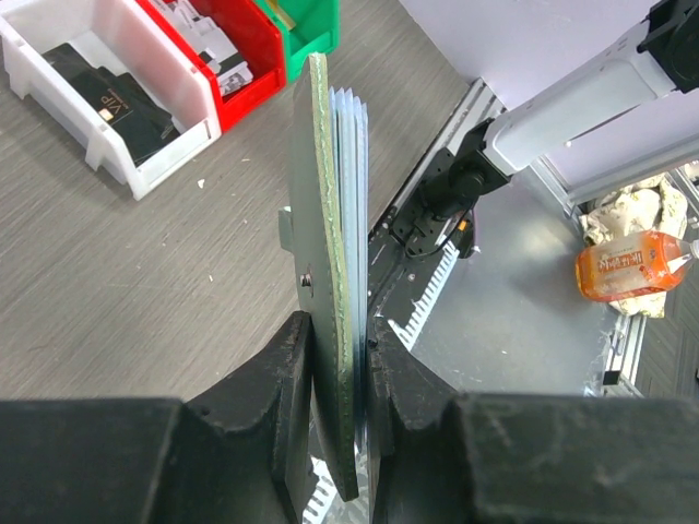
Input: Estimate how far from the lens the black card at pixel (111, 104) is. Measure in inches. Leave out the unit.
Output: 17.9
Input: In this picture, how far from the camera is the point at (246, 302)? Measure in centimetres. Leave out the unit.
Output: 50.9
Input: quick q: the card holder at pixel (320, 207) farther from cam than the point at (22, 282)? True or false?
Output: false
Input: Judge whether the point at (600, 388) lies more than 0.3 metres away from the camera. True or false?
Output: true
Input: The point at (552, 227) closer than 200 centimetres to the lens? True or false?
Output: true
